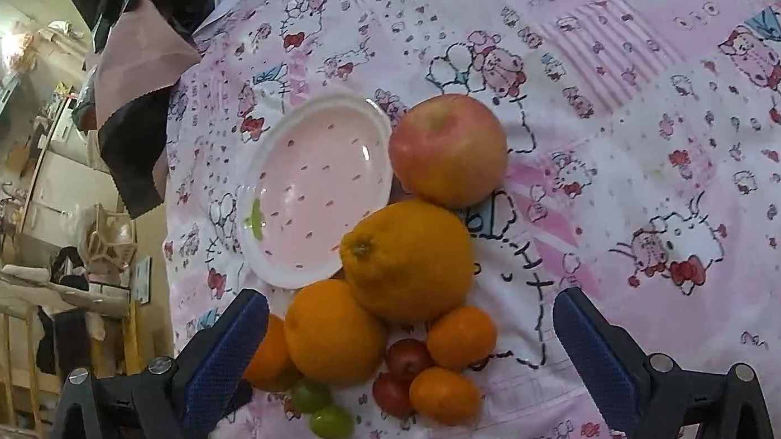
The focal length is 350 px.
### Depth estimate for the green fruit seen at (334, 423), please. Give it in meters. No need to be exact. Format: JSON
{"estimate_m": 0.22}

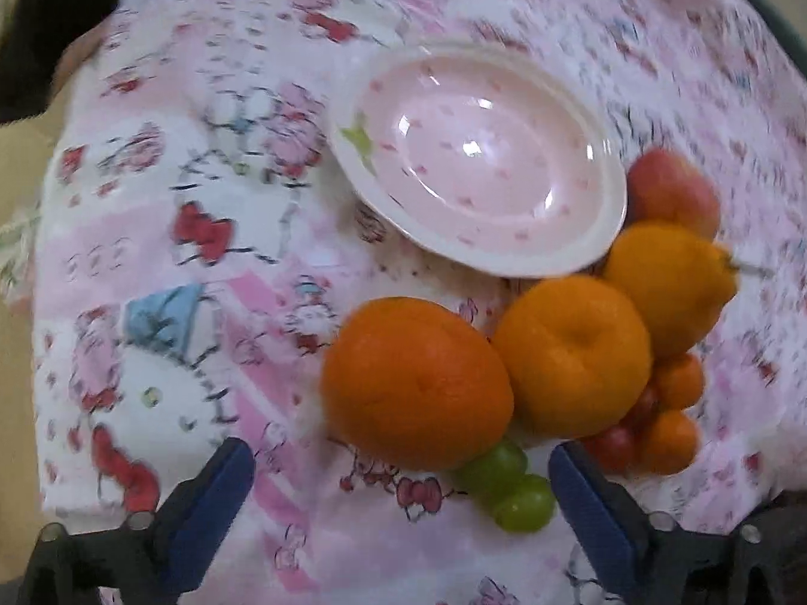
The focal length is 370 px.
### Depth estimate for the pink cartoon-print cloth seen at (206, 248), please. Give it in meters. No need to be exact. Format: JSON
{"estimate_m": 0.18}

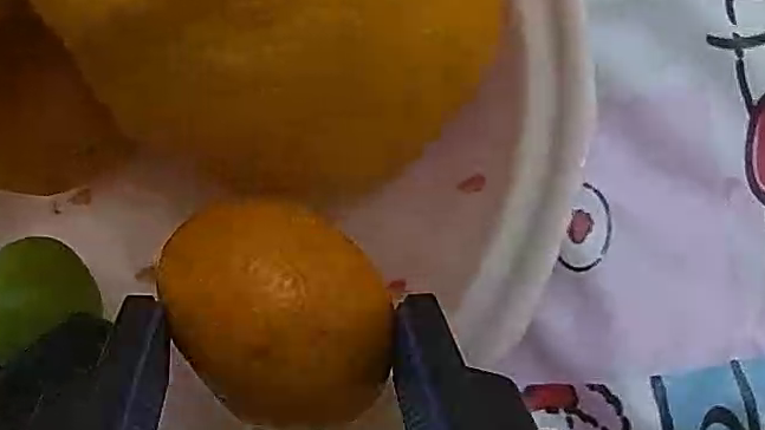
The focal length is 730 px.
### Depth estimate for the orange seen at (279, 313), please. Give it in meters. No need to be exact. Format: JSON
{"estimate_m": 0.12}

